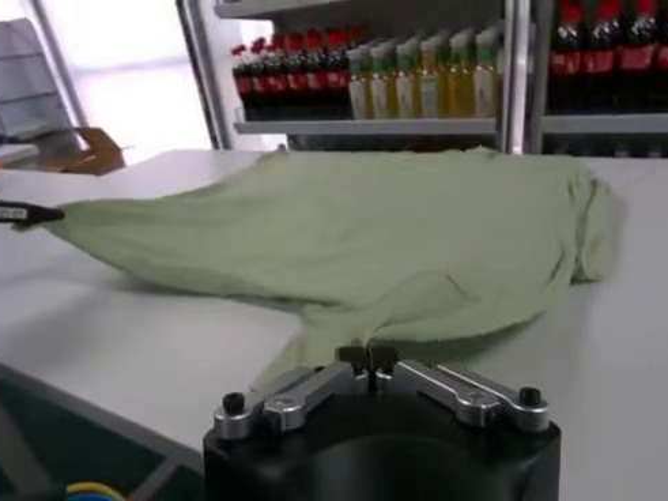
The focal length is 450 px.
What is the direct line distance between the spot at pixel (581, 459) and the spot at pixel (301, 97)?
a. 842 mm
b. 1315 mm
b
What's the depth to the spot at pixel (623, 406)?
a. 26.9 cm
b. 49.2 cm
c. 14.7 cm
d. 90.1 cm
a
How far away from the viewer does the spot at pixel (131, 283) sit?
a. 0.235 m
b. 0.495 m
b
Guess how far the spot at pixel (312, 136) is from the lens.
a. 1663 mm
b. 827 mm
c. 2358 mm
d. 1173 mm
a
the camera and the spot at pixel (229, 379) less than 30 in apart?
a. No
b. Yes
b
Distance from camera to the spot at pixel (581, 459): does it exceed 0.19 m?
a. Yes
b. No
a
